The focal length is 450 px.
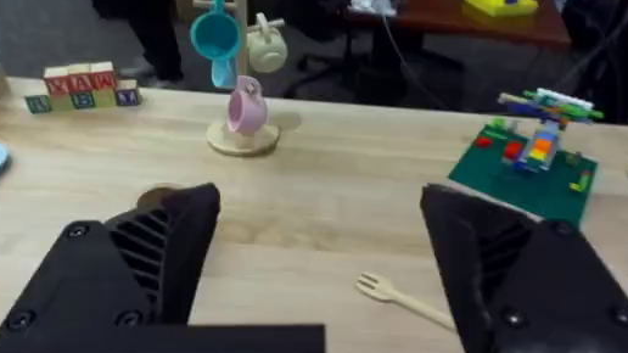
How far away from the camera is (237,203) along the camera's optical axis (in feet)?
1.735

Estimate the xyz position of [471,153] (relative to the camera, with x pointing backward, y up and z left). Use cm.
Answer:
(-62.3, 3.2, -22.1)

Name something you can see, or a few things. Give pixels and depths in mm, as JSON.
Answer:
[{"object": "fork", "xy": [403, 296], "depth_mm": 433}]

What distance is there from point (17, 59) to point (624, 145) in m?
3.039

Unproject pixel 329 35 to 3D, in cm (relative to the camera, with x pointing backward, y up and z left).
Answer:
(-210.3, 67.2, -7.2)

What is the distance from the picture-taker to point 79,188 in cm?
53.8

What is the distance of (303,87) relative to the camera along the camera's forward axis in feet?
8.002

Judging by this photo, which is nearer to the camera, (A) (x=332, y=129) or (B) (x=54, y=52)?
(A) (x=332, y=129)

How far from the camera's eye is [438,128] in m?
0.674

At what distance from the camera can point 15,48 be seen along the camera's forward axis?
2.729m

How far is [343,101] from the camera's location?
233.6 centimetres

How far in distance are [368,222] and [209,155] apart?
0.233 meters

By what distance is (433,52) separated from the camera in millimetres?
2897

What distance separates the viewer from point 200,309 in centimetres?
41.9

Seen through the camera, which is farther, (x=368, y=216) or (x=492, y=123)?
(x=492, y=123)

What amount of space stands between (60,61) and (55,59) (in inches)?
1.64

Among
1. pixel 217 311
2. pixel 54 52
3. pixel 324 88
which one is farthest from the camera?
pixel 54 52

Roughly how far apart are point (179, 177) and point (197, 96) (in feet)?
0.660
